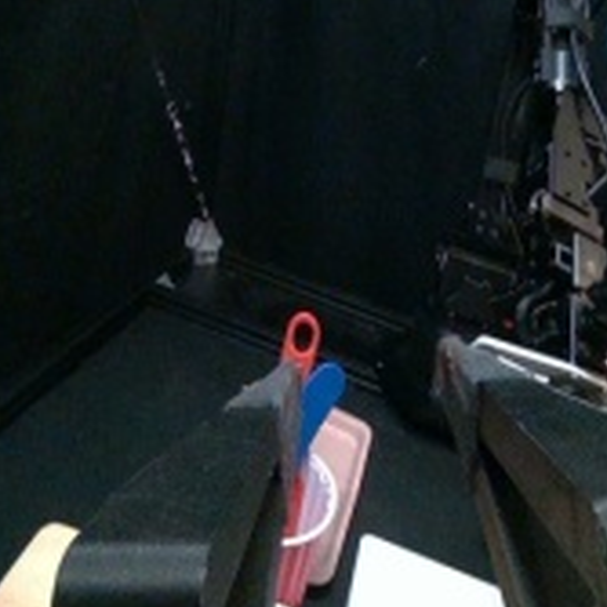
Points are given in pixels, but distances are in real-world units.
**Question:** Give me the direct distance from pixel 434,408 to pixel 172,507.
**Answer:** Around 550 millimeters

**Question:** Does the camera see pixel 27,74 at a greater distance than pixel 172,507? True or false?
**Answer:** True

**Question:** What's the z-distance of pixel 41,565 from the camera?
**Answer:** Around 305 millimeters

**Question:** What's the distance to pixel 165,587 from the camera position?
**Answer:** Around 73 millimeters

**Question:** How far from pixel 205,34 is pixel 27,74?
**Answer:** Around 300 millimeters

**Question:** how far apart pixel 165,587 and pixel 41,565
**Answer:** Around 269 millimeters

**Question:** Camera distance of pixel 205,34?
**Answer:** Around 749 millimeters

